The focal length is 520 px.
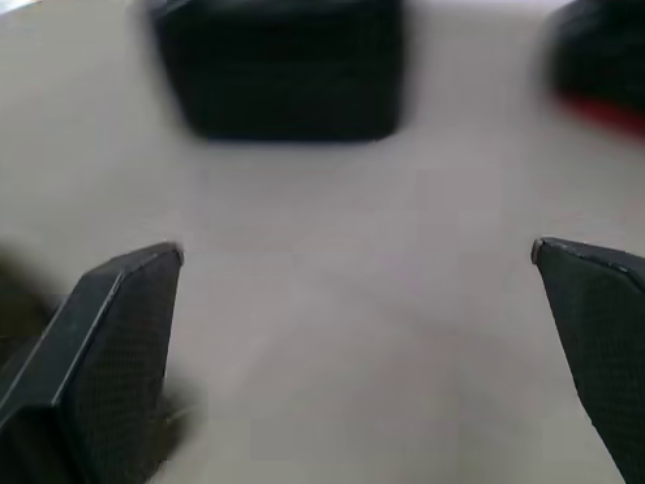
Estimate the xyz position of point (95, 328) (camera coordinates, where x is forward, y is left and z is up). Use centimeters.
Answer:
(6.3, 2.9, -1.1)

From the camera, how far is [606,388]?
0.268 feet

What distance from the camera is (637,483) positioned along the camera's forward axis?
7.5 centimetres

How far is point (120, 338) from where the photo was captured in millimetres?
68

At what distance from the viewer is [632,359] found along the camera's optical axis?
0.075 m

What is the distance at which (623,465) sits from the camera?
0.256 feet

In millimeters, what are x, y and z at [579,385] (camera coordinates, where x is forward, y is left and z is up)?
(90, -43, -24)

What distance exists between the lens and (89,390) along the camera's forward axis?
6.0 centimetres

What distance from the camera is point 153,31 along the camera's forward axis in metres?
0.368

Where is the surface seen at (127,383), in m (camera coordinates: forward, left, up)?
(0.071, 0.027, -0.020)

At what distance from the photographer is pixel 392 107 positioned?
38.3 cm

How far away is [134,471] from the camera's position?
2.87 inches
